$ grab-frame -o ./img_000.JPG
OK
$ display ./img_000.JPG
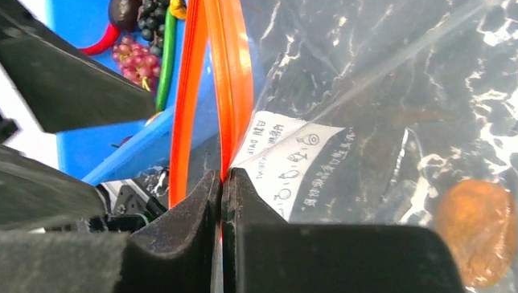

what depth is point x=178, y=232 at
3.1 in
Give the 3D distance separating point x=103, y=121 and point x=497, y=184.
10.8 in
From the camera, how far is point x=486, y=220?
10.4 in
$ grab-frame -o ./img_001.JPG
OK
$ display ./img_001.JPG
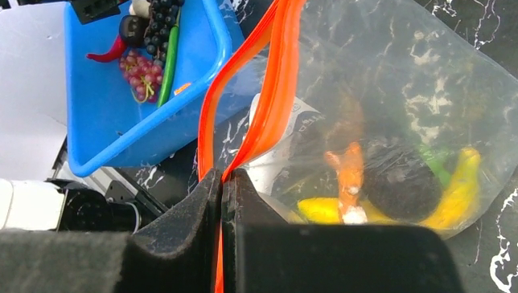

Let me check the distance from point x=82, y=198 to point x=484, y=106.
18.8 in
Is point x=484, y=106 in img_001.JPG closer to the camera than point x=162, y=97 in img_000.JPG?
yes
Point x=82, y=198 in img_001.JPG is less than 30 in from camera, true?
yes
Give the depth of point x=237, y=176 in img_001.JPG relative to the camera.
5.1 in
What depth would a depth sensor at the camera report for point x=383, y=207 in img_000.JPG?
12.2 in
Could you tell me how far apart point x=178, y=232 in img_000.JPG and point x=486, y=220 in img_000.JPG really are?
10.4 in
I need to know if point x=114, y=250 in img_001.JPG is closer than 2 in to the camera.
yes
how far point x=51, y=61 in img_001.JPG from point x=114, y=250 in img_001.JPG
30.2 in
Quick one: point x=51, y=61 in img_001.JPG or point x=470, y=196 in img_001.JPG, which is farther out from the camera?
point x=51, y=61 in img_001.JPG
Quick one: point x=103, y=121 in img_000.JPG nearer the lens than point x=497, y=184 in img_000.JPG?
yes
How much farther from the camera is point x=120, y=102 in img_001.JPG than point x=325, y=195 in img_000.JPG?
10.2 in
